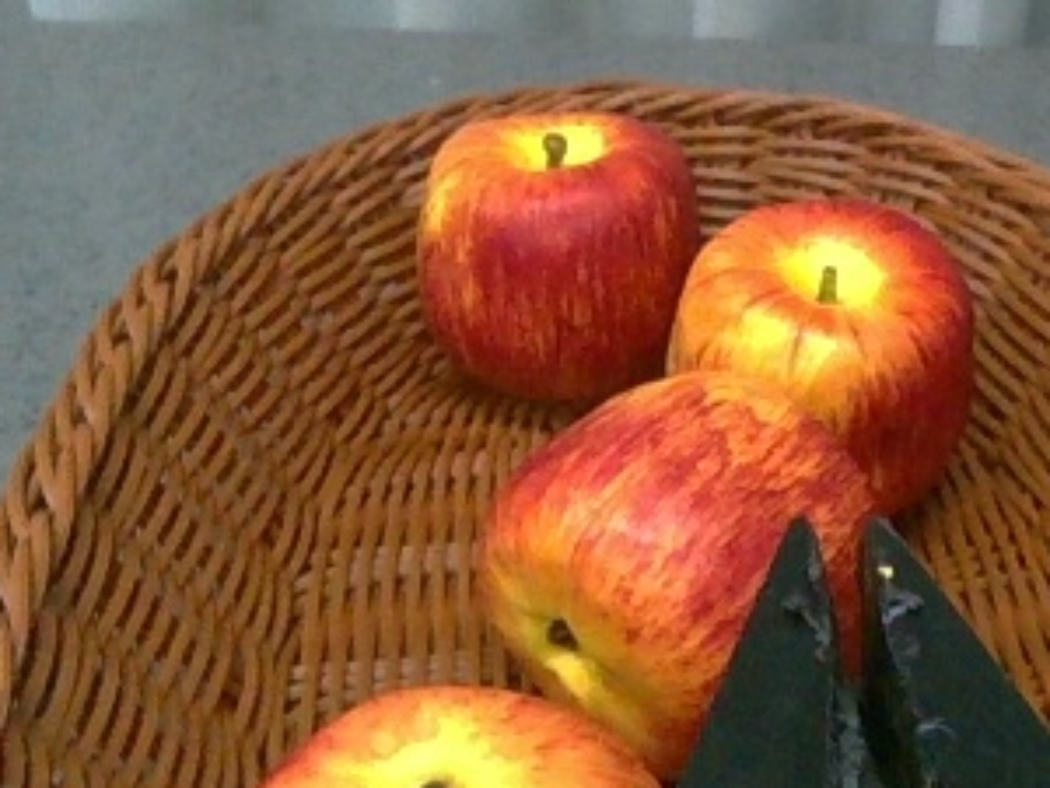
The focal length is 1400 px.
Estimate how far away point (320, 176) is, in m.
0.353
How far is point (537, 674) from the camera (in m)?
0.257
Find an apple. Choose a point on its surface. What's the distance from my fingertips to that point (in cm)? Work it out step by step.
Where the fingertips would meet: at (804, 540), depth ≈ 10.2 cm
Apple: at (834, 295), depth ≈ 29.6 cm
Forward = object depth - fingertip depth = 29.6 - 10.2 = 19.4 cm
Right of the fingertips ≈ 2.3 cm
Down from the fingertips ≈ -1.1 cm
Total distance = √(forward² + right² + down²) = √(19.4² + 2.3² + (-1.1)²) = 19.6 cm
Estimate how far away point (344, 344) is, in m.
0.350
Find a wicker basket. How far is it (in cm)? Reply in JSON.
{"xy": [229, 541], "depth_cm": 28.8}
